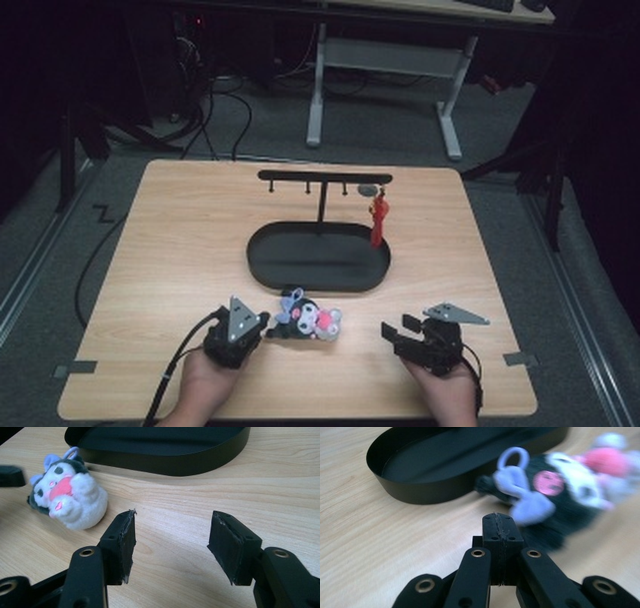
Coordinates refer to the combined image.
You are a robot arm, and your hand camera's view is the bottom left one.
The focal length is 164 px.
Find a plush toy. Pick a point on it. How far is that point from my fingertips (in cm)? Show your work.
Where the fingertips would meet: pixel (172, 530), depth ~ 11.2 cm
Plush toy: pixel (71, 498), depth ~ 15.8 cm
Ahead = object depth - fingertip depth = 15.8 - 11.2 = 4.6 cm
Right of the fingertips ~ -9.4 cm
Down from the fingertips ~ -2.7 cm
Total distance = sqrt(ahead**2 + right**2 + down**2) = sqrt(4.6**2 + (-9.4)**2 + (-2.7)**2) = 10.8 cm
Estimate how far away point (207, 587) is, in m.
0.123
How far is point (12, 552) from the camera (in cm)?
19.7
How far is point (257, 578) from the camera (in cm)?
7.1
